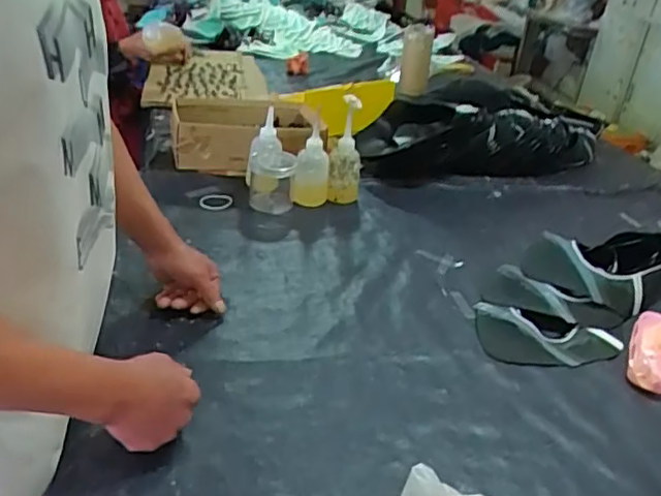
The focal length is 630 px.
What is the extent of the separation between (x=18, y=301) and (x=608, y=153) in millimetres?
1389

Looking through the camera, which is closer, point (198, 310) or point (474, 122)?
point (198, 310)

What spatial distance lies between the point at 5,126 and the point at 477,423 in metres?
0.56

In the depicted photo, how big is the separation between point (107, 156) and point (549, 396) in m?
0.58

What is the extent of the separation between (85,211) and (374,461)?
372 millimetres

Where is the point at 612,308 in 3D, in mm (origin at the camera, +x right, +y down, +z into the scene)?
(407, 87, 906)

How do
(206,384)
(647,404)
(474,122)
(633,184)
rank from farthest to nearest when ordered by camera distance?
(633,184), (474,122), (647,404), (206,384)

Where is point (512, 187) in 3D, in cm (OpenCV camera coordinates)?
(38.4, -12.7, 132.3)

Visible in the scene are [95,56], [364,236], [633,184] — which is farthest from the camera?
[633,184]

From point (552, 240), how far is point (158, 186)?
681mm

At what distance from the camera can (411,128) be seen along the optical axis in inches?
52.91

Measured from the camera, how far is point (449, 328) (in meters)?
0.86

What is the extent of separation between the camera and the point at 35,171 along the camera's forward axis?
46.7 cm

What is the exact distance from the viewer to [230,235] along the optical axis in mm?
1031

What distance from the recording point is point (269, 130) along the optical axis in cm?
112.4

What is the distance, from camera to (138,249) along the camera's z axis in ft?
2.76

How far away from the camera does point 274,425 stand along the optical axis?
676 millimetres

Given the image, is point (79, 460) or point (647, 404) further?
point (647, 404)

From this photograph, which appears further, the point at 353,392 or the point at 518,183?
the point at 518,183

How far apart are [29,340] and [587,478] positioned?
22.00 inches

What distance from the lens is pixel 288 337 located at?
0.80 meters

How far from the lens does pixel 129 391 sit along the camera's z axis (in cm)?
54.4

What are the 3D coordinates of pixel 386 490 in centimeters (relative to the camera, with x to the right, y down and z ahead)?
(5.5, 23.5, 61.1)
